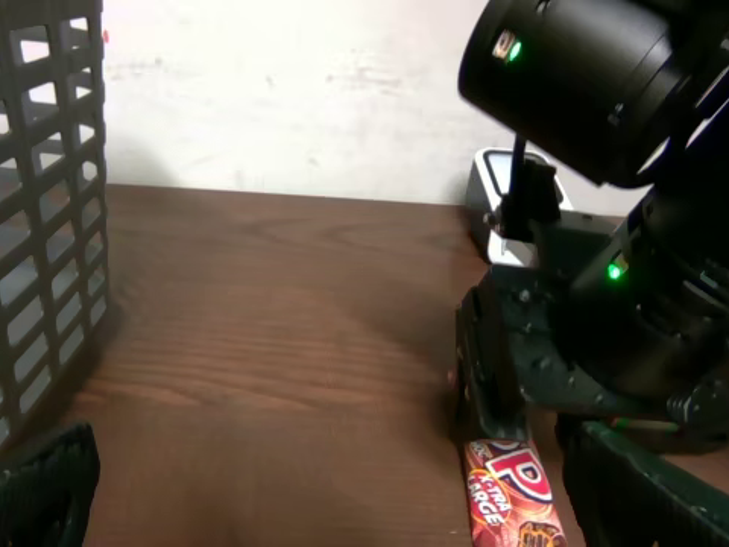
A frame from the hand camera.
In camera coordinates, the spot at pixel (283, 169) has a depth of 24 inches.
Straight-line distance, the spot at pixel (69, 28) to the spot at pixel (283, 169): 15 inches.
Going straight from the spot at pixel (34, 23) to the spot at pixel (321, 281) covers 12 inches.
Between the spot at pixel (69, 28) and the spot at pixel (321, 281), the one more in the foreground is the spot at pixel (69, 28).
